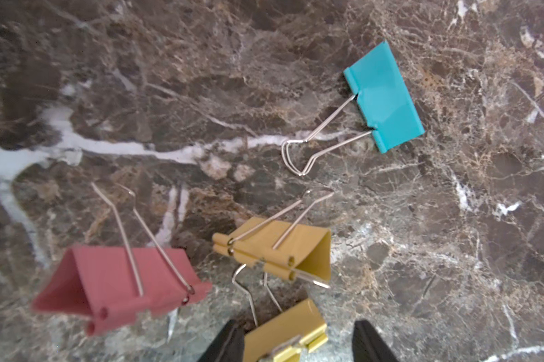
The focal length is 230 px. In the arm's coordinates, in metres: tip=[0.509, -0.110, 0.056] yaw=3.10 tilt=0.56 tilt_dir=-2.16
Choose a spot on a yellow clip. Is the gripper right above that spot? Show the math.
Yellow clip: at (274, 344)
Going straight down, the gripper lands at: (277, 296)
Error right in the picture ≈ -0.005 m
Error up in the picture ≈ -0.016 m
Picture right, in the arm's axes = (cos(yaw), sin(yaw)) = (cos(3.10), sin(3.10)) = (-0.999, 0.042)
Picture up, in the arm's axes = (-sin(yaw), cos(yaw)) = (-0.042, -0.999)
Move = error right × picture right + error up × picture up = -0.005 × (-0.999, 0.042) + (-0.016) × (-0.042, -0.999) = (0.006, 0.016) m
Target = tip + move = (0.509, -0.110) + (0.006, 0.016) = (0.515, -0.094) m
Distance to move = √(0.006² + 0.016²) = 0.017 m
Lined up (within 0.02 m)? 0.017 < 0.02, so yes
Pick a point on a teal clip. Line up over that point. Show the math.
Teal clip: at (373, 77)
Going straight down, the gripper lands at: (277, 296)
Error right in the picture ≈ 0.050 m
Error up in the picture ≈ 0.114 m
Picture right, in the arm's axes = (cos(yaw), sin(yaw)) = (cos(3.10), sin(3.10)) = (-0.999, 0.042)
Picture up, in the arm's axes = (-sin(yaw), cos(yaw)) = (-0.042, -0.999)
Move = error right × picture right + error up × picture up = 0.050 × (-0.999, 0.042) + 0.114 × (-0.042, -0.999) = (-0.055, -0.112) m
Target = tip + move = (0.509, -0.110) + (-0.055, -0.112) = (0.454, -0.222) m
Distance to move = √((-0.055)² + (-0.112)²) = 0.125 m
Lined up before the move (within 0.02 m)? 0.125 ≥ 0.02, so no
